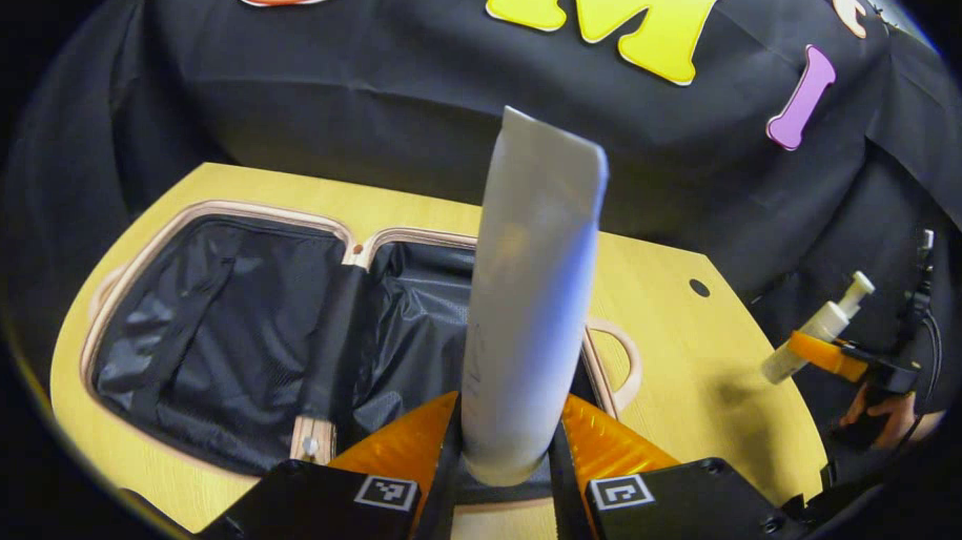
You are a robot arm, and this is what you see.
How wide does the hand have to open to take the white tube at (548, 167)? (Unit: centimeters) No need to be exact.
Approximately 3 centimeters.

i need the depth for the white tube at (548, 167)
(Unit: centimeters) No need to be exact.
Approximately 7 centimeters.

